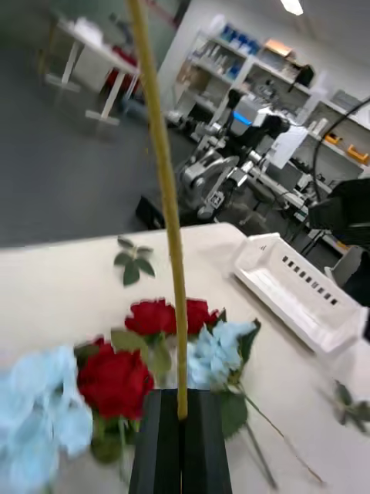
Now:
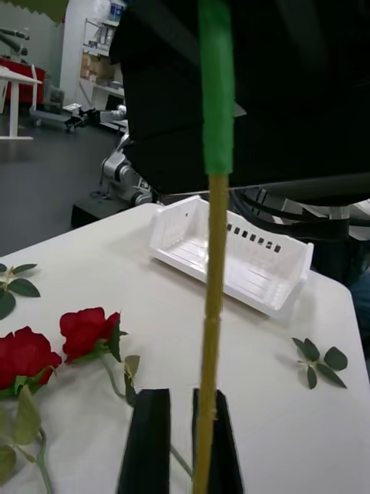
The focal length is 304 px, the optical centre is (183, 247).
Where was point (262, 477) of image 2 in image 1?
[300, 467]
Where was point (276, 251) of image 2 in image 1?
[332, 303]
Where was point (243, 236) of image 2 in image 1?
[307, 281]
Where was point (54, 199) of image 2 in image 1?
[125, 184]
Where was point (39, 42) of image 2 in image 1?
[152, 40]
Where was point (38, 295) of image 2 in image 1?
[154, 275]
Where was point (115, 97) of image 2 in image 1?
[200, 108]
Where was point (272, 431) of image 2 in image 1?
[310, 440]
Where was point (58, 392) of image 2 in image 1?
[170, 352]
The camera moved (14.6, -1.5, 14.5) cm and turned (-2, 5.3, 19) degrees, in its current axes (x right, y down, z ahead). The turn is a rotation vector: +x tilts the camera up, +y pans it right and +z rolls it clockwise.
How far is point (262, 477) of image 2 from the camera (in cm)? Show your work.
Match in image 1: (300, 467)
Lens distortion: too large to triangulate
Depth: about 35.8 cm
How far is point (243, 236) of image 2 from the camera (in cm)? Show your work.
Match in image 1: (307, 281)
Lens distortion: small
Corrected for the turn = (307, 281) rotated by (2, -5.3, -19) degrees = (278, 233)
Disparity in x = 278 - 243 = 35 px
Pixels from centre = 278 - 183 = 95 px
Depth = (focal length * move right - pixels from centre * move ahead) / disparity = (304 * 14.6 - 95 * 14.5) / 35 = (4438.4 - 1377.5) / 35 = 3060.9 / 35 = 87.5 cm
